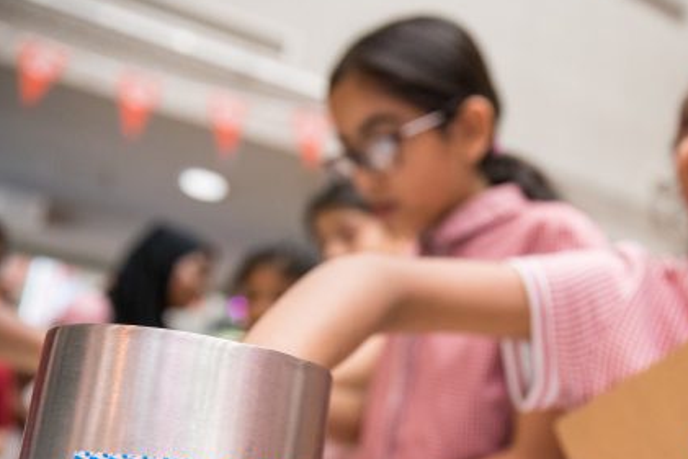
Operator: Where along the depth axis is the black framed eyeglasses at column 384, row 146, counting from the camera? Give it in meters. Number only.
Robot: 0.848
